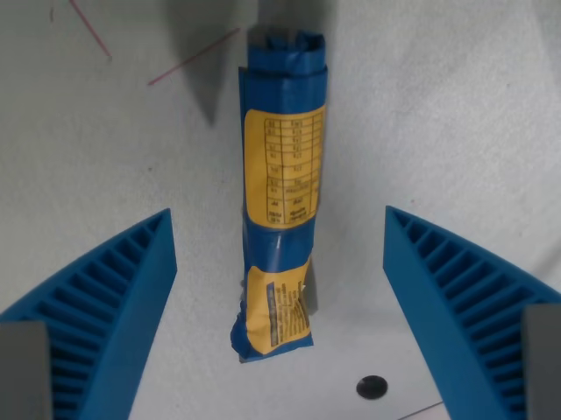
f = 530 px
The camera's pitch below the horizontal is 64°.
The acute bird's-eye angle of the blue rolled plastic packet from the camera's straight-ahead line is 3°.
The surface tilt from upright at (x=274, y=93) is 61°.
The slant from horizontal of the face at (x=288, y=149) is 1°.
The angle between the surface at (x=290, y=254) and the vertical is 69°.
